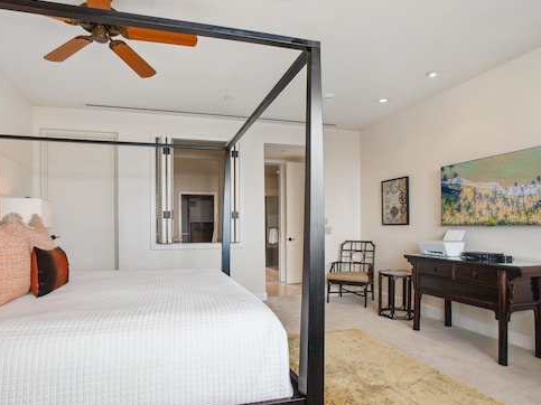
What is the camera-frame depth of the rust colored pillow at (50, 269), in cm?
173.6
